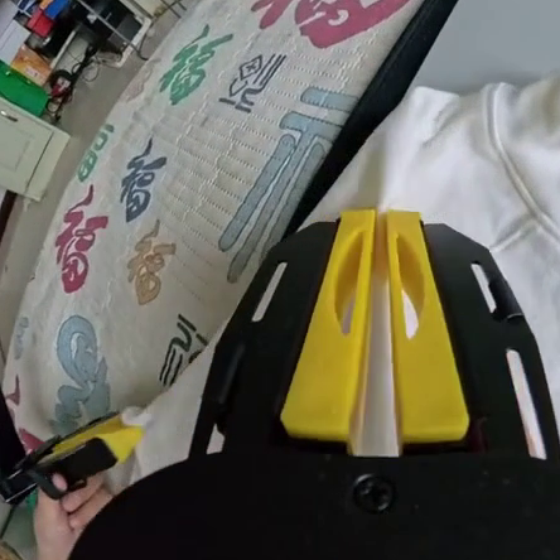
Operator: How far is pixel (155, 32) beyond pixel (332, 357) as seen from the camera? Round it.
Robot: Approx. 1.45 metres.
Operator: What's the depth to pixel (246, 149)? Round it.
Robot: Approx. 0.29 metres.
Operator: Which sits closer to the camera, pixel (460, 413) or pixel (487, 173), in this frame?
Robot: Pixel (460, 413).
Operator: How far off is pixel (283, 384) from whoever took this picture? Round it.
Robot: Approx. 0.07 metres.
Operator: What's the camera's distance to pixel (162, 269)? Round it.
Robot: Approx. 0.33 metres.
Operator: Give the 3D distance separating pixel (155, 32) and pixel (283, 384). Round it.
Robot: Approx. 2.02 metres.
